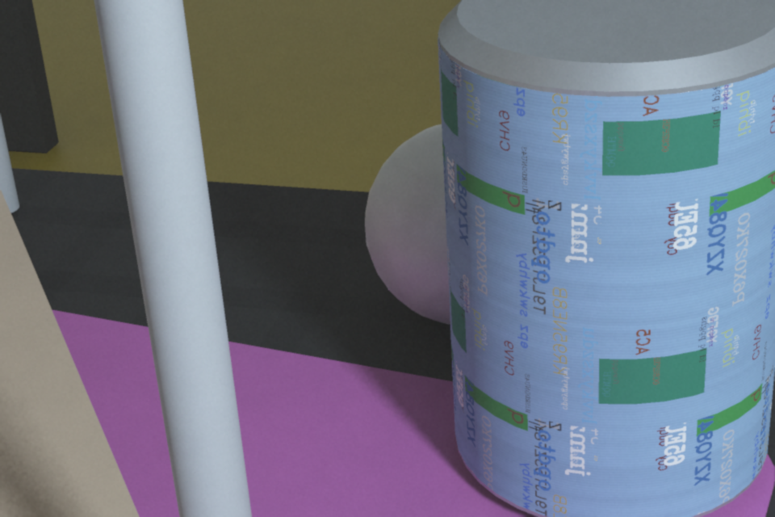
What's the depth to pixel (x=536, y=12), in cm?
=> I'd say 28.2 cm.
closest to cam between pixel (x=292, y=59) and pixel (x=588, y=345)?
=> Pixel (x=588, y=345) is closer.
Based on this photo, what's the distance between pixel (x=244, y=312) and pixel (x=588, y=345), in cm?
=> Around 14.9 cm.
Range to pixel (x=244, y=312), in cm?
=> 40.4 cm, roughly.
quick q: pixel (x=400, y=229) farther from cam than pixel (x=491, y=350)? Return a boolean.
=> True
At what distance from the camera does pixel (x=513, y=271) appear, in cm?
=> 28.0 cm or so.
